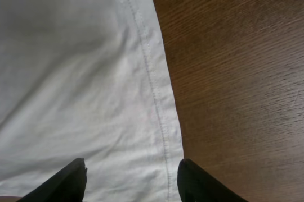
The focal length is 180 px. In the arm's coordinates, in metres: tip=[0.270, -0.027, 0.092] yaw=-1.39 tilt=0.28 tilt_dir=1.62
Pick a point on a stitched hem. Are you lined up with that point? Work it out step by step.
Stitched hem: pixel (161, 123)
Where the gripper would land: (160, 97)
Error right in the image ~ 0.004 m
Error up in the image ~ -0.030 m
Image right, in the arm's axes = (cos(yaw), sin(yaw)) = (cos(-1.39), sin(-1.39)) = (0.180, -0.984)
Image up, in the arm's axes = (-sin(yaw), cos(yaw)) = (0.984, 0.180)
Move = error right * image right + error up * image up = 0.004 * (0.180, -0.984) + (-0.030) * (0.984, 0.180) = (-0.029, -0.009) m
Goal = tip + move = (0.270, -0.027) + (-0.029, -0.009) = (0.241, -0.036) m
Distance to move = sqrt((-0.029)**2 + (-0.009)**2) = 0.030 m
Lined up (within 0.02 m)? 0.030 >= 0.02, so no
